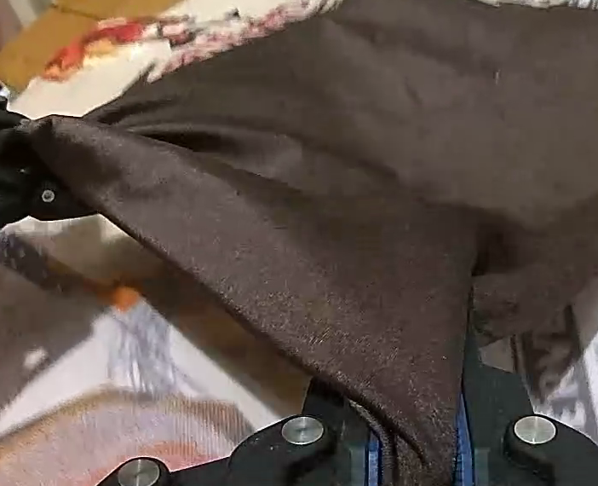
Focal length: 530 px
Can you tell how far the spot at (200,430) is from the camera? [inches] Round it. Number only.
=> 7
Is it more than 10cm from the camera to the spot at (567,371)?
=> Yep
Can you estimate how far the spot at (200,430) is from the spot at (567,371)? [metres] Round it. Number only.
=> 0.13
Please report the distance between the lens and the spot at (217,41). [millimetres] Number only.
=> 400
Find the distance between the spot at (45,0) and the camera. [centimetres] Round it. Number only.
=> 144
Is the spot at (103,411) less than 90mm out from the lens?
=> Nope
